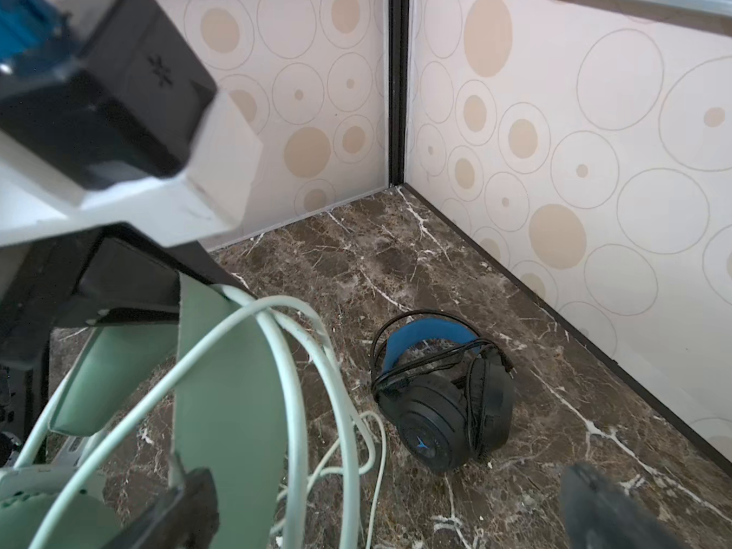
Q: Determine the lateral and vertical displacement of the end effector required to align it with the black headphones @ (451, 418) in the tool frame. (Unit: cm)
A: Right 6.7 centimetres; down 21.3 centimetres
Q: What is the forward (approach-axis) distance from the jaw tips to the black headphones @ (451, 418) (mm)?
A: 219 millimetres
